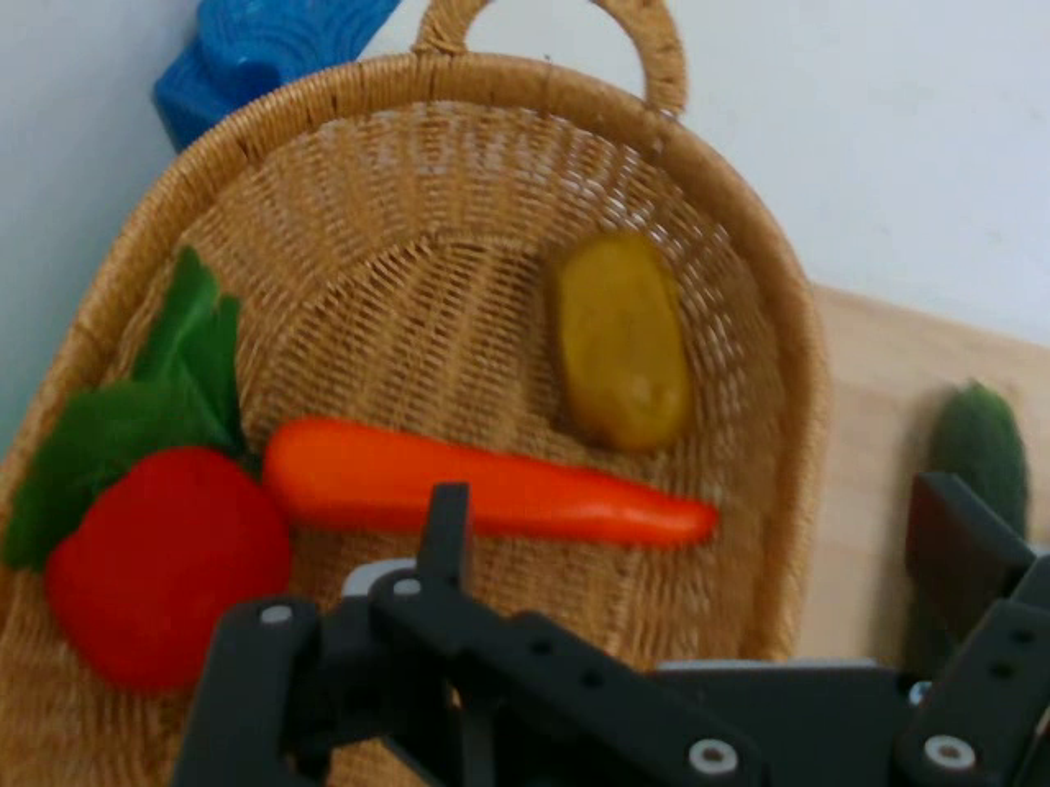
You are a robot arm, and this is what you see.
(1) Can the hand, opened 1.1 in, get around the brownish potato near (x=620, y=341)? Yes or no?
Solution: no
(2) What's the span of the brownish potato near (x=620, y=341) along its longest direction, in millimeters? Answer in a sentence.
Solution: The longest side of the brownish potato near (x=620, y=341) is approximately 91 mm.
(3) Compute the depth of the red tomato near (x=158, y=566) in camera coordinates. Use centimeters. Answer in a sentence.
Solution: The red tomato near (x=158, y=566) appears at a camera distance of 32.8 cm.
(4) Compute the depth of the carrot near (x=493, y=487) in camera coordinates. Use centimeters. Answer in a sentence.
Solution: The distance between the lens and the carrot near (x=493, y=487) is 38.1 cm.
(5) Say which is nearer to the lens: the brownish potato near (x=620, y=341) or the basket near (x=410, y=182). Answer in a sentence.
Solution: Measured from the camera, the closer of the brownish potato near (x=620, y=341) and the basket near (x=410, y=182) is the brownish potato.
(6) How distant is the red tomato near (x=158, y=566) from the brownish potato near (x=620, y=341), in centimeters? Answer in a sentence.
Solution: The estimated distance from the red tomato near (x=158, y=566) to the brownish potato near (x=620, y=341) is 18.4 cm.
